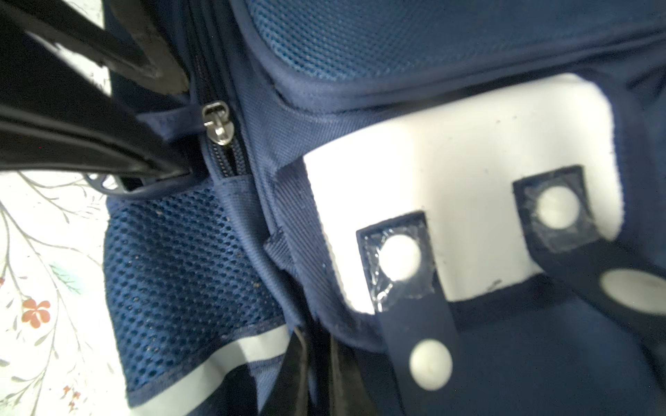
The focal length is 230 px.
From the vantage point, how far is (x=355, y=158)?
3.11 inches

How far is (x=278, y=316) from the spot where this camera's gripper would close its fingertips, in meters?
0.019

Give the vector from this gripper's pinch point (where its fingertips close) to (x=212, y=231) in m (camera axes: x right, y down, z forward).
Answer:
(-0.044, -0.039, 0.004)

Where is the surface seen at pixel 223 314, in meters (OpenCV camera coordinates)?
(-0.040, 0.043, 0.095)

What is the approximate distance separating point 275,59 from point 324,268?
0.064 m

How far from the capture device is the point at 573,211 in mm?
83

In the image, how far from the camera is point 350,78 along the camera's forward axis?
0.238 ft

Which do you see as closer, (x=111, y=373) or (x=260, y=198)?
(x=260, y=198)

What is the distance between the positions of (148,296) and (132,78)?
8.0cm

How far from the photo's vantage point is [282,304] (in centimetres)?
8.5

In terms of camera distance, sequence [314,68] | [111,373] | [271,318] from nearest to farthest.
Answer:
[314,68] < [271,318] < [111,373]

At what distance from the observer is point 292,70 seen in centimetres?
7.1

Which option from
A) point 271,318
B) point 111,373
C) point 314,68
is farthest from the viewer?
point 111,373

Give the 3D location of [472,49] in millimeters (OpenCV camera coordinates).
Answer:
(51, -48, 78)

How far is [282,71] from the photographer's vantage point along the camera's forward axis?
0.234ft

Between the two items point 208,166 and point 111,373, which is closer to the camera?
point 208,166

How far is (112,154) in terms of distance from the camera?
0.067 metres

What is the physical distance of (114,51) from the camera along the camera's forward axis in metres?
0.086

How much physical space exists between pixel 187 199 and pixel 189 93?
0.131 feet

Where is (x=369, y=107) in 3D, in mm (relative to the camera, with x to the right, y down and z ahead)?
(17, -31, 81)

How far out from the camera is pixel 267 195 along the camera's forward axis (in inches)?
3.43

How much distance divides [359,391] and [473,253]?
57 millimetres

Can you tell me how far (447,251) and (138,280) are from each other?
0.368ft

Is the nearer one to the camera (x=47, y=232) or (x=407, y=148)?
(x=407, y=148)

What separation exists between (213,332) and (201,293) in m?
0.015

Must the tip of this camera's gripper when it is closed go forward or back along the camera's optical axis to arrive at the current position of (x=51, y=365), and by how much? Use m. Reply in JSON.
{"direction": "forward", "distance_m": 0.033}

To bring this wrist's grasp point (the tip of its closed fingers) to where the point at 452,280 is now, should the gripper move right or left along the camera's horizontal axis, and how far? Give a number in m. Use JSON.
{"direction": "right", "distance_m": 0.047}
